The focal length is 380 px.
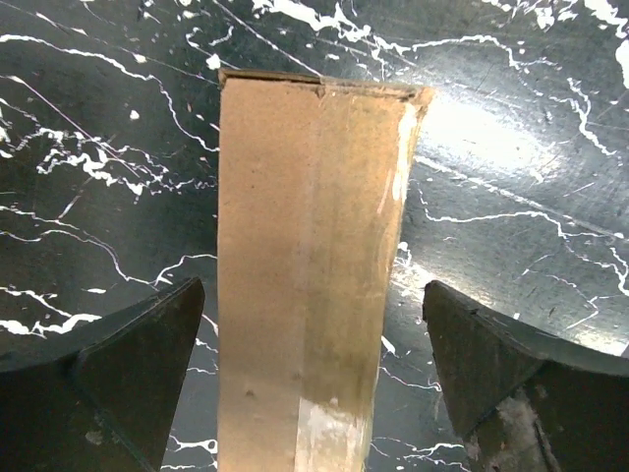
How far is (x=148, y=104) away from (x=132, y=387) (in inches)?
5.72

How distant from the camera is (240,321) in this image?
0.115 m

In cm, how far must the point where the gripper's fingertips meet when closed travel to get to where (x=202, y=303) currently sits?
4.4

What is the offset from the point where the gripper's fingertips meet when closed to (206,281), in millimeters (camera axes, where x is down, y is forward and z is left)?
(4, 64, 59)

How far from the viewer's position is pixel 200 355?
8.94 inches

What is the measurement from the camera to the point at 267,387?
121mm

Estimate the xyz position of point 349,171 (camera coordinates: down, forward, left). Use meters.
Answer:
(-0.018, 0.102, -0.009)

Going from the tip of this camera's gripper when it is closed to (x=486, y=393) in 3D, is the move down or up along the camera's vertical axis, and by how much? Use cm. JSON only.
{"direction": "down", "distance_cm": 2.0}

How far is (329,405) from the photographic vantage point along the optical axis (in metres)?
0.122

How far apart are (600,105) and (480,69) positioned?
0.059 m

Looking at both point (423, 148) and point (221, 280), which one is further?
point (423, 148)

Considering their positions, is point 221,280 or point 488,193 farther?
point 488,193

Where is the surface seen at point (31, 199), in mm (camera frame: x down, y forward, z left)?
(-22, 206, 155)

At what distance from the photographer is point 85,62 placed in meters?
0.185

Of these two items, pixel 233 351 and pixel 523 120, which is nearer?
pixel 233 351

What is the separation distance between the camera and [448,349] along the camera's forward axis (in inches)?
4.88

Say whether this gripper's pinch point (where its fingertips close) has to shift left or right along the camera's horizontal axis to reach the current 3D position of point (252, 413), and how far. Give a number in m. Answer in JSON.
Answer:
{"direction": "left", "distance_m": 0.019}

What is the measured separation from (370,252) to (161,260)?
0.476 feet

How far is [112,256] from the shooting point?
0.698 feet

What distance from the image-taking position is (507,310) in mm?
208

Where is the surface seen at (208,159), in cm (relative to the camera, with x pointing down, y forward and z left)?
(-4.1, 19.5, 5.4)

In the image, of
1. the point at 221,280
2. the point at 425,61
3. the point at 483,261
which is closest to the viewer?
the point at 221,280

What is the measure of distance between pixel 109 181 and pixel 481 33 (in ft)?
0.644

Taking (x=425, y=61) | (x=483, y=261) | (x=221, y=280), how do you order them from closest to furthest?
(x=221, y=280)
(x=425, y=61)
(x=483, y=261)

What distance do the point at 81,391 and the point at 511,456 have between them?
0.302ft

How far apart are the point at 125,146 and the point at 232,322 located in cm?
13.0

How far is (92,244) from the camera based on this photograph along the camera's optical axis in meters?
0.212
